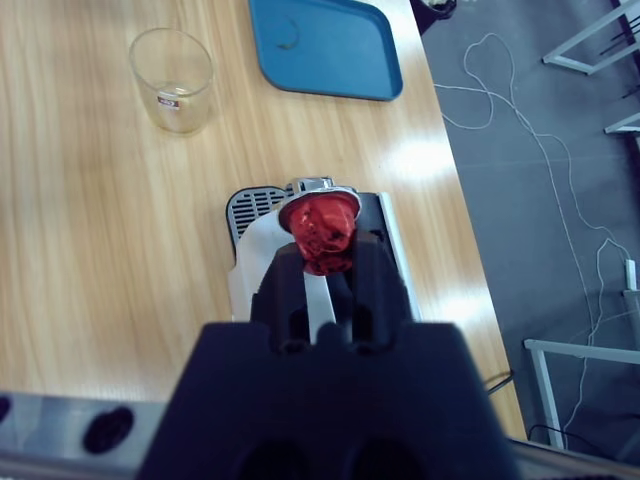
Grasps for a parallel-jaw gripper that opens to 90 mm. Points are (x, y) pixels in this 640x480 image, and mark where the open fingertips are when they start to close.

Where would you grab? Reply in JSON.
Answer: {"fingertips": [[130, 98], [218, 104]]}

